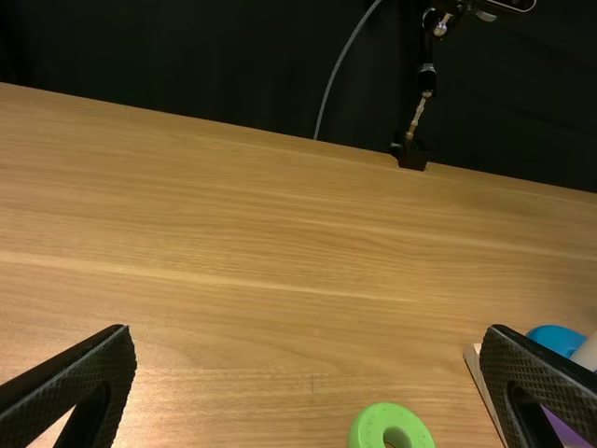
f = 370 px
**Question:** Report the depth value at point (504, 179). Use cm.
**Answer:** Estimated at 66.6 centimeters.

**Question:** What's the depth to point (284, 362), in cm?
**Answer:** Close to 25.8 centimeters.

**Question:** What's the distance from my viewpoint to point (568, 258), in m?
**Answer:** Roughly 0.476 meters.

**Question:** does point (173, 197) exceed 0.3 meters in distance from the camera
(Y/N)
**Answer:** Y

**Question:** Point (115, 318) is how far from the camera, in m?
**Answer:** I'd estimate 0.256 meters.

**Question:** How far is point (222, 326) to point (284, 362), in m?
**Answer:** Just about 0.053 meters.

